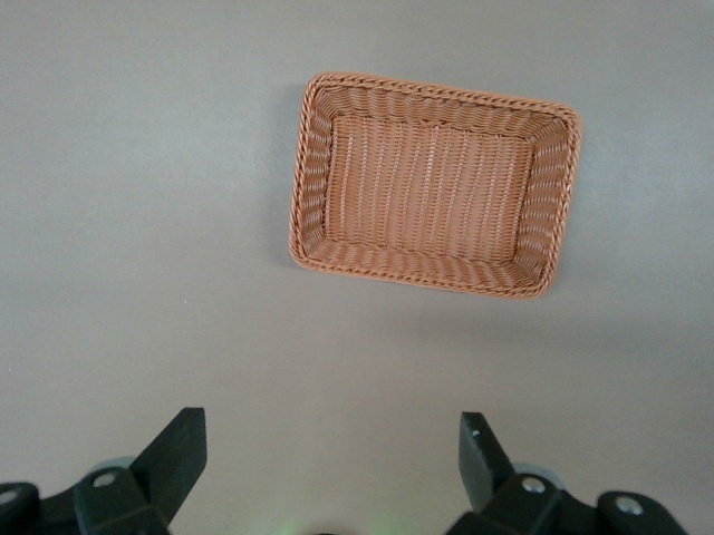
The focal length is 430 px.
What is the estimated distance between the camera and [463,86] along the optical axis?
1.876 feet

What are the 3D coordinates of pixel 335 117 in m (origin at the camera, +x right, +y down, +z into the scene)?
(-0.034, -0.208, 0.579)

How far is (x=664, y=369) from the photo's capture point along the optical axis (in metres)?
0.64

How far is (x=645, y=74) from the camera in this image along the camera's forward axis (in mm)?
565

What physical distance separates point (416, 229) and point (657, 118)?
353 mm

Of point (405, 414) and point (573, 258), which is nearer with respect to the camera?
point (573, 258)

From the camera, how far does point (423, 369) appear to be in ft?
2.11

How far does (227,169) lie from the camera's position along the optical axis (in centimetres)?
59.8

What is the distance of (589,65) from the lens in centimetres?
56.4

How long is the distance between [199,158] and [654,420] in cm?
77.1

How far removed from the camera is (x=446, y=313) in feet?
2.06

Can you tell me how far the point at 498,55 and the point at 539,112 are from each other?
4.24 inches

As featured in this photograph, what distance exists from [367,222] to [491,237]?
6.89 inches

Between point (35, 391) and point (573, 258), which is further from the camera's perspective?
point (35, 391)

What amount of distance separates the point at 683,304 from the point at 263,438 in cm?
65.2

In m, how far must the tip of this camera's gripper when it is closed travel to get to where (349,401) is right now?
0.51

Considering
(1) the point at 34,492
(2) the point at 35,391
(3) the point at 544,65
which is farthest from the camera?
(2) the point at 35,391

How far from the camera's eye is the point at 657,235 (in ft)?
1.97

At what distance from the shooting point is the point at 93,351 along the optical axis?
64.8 centimetres

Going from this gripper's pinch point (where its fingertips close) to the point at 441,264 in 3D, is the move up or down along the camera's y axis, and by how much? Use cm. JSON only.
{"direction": "up", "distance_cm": 7.3}

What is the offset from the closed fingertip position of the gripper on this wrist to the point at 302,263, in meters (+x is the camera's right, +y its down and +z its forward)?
(-0.064, -0.074, 0.397)

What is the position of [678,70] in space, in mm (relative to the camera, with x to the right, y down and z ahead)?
(418, -265, 563)

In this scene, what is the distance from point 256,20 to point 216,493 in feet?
2.30

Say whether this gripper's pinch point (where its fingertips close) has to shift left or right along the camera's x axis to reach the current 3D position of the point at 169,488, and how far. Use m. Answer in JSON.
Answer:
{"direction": "left", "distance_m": 0.045}

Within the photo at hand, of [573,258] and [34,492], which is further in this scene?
[573,258]

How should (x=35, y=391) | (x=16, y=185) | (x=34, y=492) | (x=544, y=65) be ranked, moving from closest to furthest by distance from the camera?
1. (x=34, y=492)
2. (x=544, y=65)
3. (x=16, y=185)
4. (x=35, y=391)

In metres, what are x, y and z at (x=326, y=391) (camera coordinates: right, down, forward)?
(-0.051, 0.180, 0.652)
